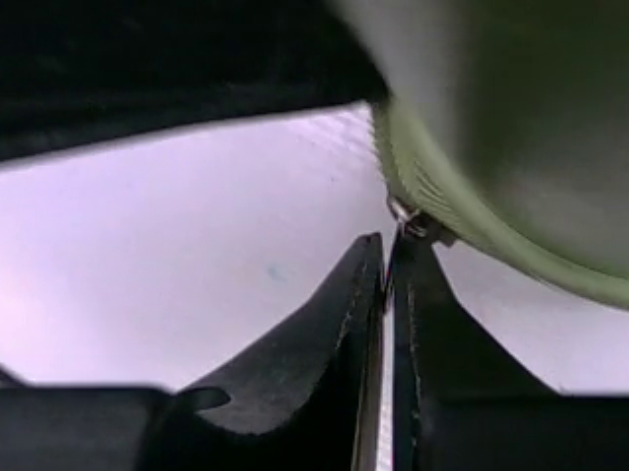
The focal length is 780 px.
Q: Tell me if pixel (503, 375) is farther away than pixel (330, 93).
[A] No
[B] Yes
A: A
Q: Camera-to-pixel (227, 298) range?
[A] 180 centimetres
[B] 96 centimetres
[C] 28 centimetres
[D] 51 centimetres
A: C
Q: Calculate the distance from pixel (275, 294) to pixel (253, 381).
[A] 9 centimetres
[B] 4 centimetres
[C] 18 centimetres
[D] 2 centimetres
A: C
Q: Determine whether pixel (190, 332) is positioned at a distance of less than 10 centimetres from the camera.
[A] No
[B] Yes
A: A
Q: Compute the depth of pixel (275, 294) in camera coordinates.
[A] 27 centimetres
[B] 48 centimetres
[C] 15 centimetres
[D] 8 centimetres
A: A
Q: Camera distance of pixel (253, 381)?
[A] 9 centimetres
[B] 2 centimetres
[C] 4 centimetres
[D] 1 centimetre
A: A
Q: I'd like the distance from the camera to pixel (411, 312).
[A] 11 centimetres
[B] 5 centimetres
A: A
